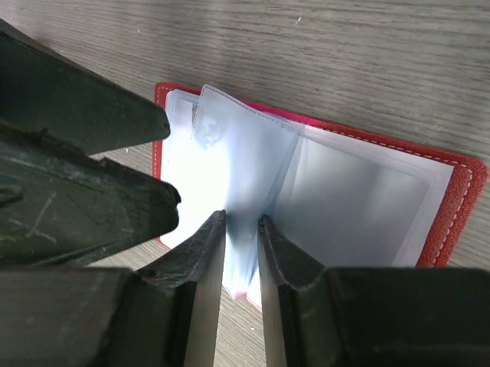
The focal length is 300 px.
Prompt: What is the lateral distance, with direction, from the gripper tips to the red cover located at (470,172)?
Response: 0.077 m right.

